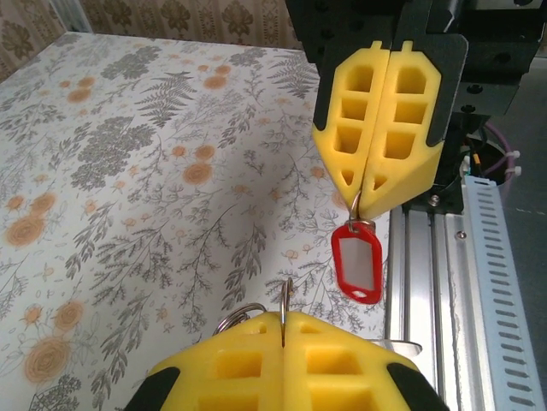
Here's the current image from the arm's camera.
Q: Distance of the spot at pixel [336, 146] from the lens? Round it. Don't use digits.
A: fourteen centimetres
Q: whats closer to the camera the spot at pixel [232, 44] or the spot at pixel [139, 253]
A: the spot at pixel [139, 253]
Q: How far is the spot at pixel [438, 114] from me, looking through this camera? Round it. Don't use digits.
A: twelve centimetres
